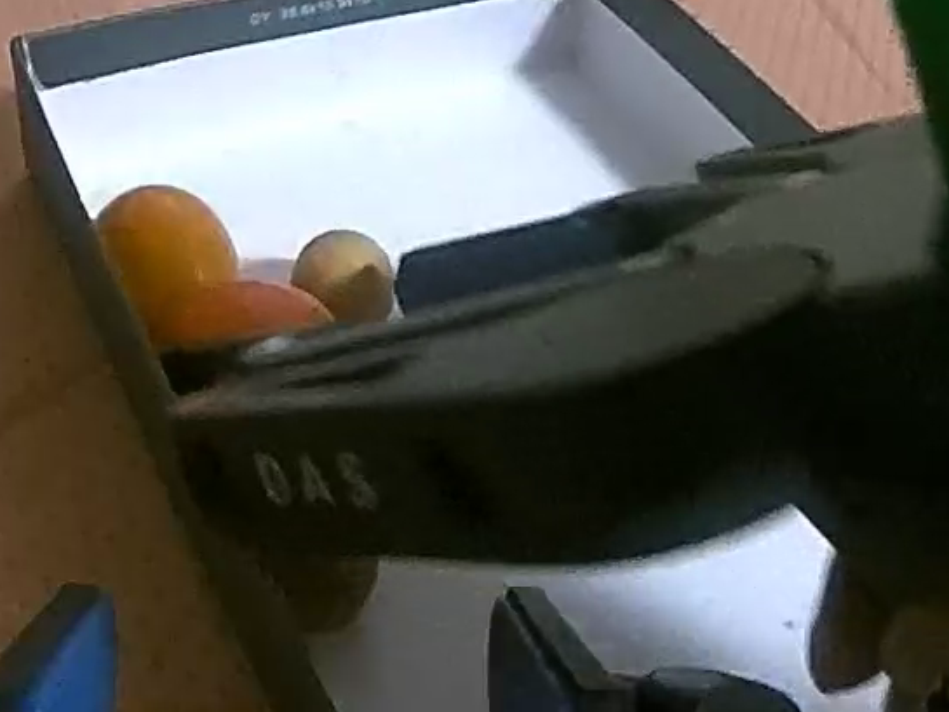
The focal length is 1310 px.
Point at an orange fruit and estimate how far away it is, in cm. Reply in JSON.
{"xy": [168, 248], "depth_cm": 27.4}
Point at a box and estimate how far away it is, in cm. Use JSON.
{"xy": [448, 98], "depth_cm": 36.3}
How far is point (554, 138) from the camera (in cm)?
35.8
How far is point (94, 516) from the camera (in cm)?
25.6
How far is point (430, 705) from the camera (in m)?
0.229
